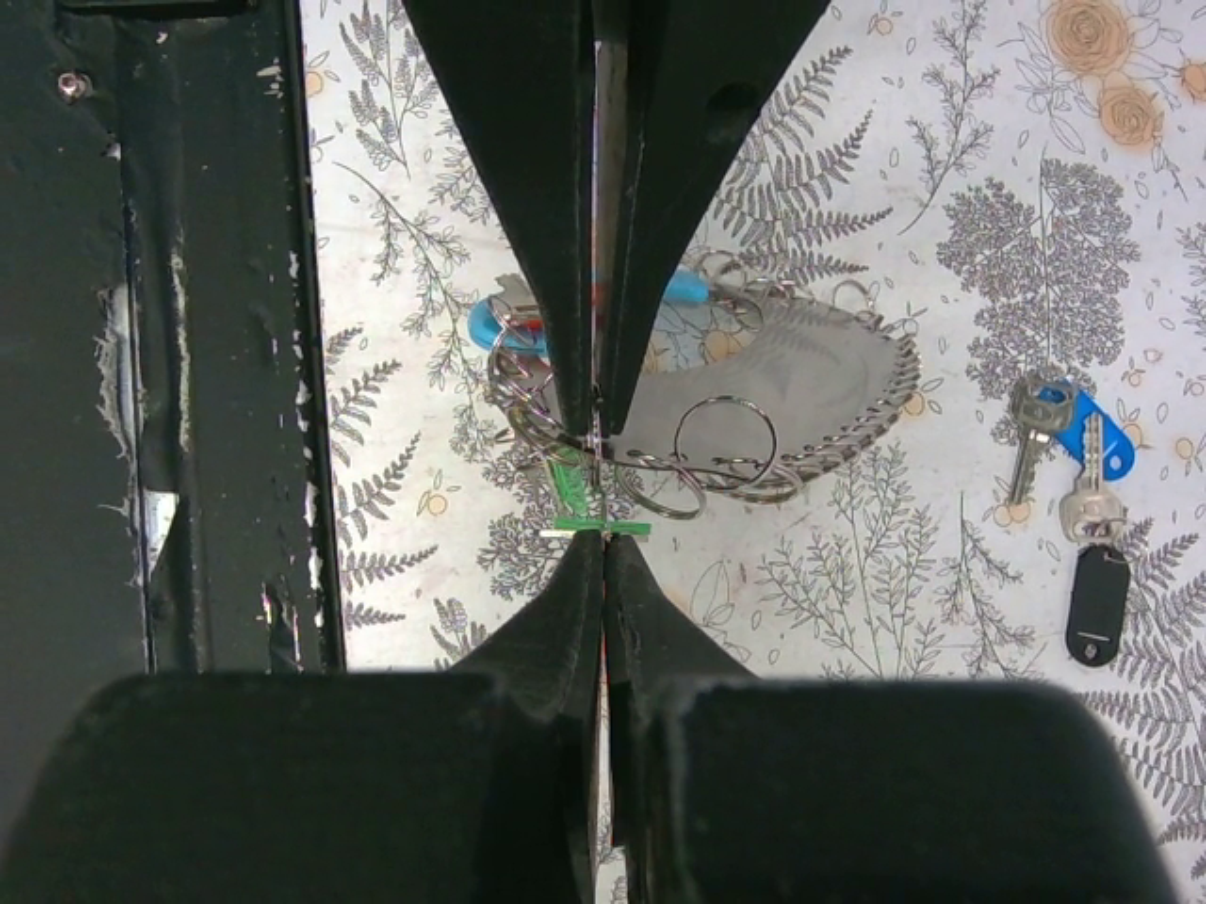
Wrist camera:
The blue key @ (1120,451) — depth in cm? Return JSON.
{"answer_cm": 29.9}
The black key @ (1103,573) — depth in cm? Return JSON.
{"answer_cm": 29.2}
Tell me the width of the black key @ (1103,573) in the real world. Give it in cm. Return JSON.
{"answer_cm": 2.3}
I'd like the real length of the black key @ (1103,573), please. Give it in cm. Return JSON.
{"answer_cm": 4.8}
